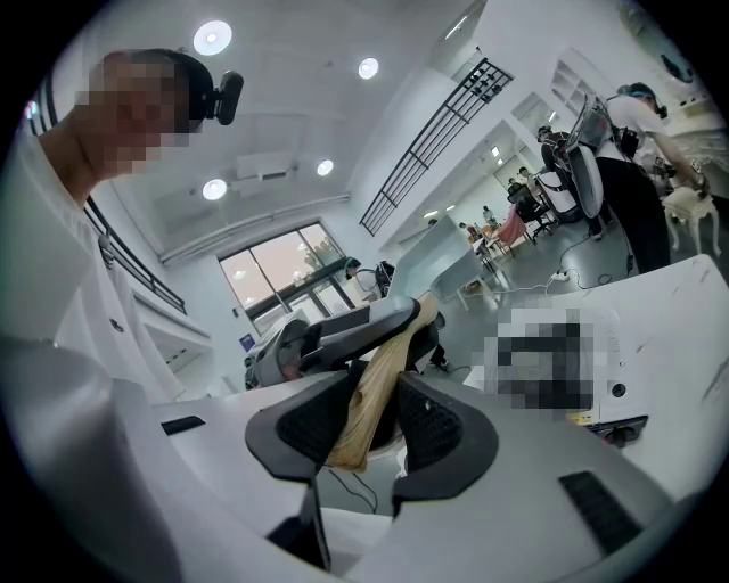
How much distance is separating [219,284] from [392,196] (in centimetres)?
516.2

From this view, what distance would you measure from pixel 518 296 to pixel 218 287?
18.328 feet

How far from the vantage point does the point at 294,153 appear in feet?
11.242

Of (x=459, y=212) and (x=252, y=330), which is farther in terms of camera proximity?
(x=459, y=212)

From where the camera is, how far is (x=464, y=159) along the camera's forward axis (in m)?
3.191

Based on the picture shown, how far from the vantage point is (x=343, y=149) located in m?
4.149

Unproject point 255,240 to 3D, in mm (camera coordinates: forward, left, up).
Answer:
(4221, 3199, 1379)

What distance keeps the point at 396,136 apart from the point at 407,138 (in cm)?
34.1

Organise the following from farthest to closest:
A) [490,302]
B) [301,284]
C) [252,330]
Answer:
[301,284] > [252,330] > [490,302]

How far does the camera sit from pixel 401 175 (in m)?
4.283

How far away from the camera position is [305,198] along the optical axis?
493.3 centimetres

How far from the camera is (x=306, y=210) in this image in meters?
5.080

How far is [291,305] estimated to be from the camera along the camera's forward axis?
417.6 cm

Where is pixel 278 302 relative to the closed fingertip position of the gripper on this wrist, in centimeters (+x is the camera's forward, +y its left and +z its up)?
(394.3, 230.0, -26.3)

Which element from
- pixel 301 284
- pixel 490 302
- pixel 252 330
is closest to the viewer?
pixel 490 302

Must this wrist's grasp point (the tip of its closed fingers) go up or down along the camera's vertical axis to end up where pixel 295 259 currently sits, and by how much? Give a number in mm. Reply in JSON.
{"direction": "up", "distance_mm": 948}

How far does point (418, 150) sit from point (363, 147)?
5.887ft

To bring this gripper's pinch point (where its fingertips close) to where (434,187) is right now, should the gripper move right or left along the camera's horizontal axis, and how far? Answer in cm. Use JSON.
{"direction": "right", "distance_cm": 167.7}

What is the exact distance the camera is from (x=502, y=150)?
3453 millimetres

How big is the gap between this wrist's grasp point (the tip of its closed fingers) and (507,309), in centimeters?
249.3

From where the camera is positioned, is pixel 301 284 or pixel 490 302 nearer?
pixel 490 302

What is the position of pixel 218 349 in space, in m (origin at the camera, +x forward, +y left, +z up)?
(2.762, 3.119, -1.220)

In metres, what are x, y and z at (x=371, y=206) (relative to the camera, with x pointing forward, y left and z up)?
(5.322, -0.074, 2.737)

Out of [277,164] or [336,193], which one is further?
[336,193]

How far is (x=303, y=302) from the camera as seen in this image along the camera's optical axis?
4374 mm

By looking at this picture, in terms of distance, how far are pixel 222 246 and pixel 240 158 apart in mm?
2181

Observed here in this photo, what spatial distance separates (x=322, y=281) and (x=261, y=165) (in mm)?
3397
